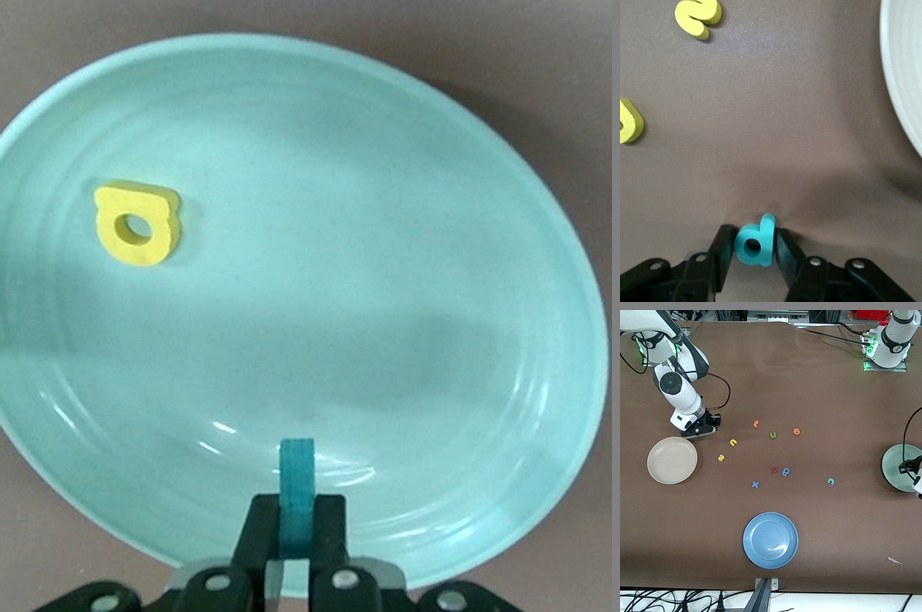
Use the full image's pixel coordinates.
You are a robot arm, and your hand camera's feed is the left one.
Q: Seen from the camera, which is farther off, the point at (47, 133) or the point at (445, 406)?
[A] the point at (445, 406)
[B] the point at (47, 133)
A: [A]
Q: Give me the depth of the green plate near (496, 366).
[A] 7.8 inches
[B] 14.6 inches
A: [A]
Q: depth from camera for the point at (467, 169)
[A] 3.5 inches
[B] 6.4 inches
[C] 11.8 inches
A: [B]
Q: How far back from the lens is the point at (28, 279)?
[A] 4.8 inches
[B] 8.1 inches
A: [B]
Q: Checking: how far is the point at (330, 391) from my camera right now?
[A] 53.6 inches
[B] 29.1 inches
[C] 15.8 inches
[D] 8.5 inches
A: [D]
Q: Quick one: depth of the point at (514, 246)?
[A] 6.7 inches
[B] 3.5 inches
A: [A]
Q: Estimate depth: the point at (494, 334).
[A] 7.6 inches
[B] 51.9 inches
[C] 14.4 inches
[D] 27.3 inches
A: [A]
Q: Estimate how far the green plate near (496, 366) lies from the point at (47, 133) in the physical scene.
[A] 1.5 inches
[B] 0.7 inches
[C] 5.8 inches
[D] 2.9 inches
A: [C]
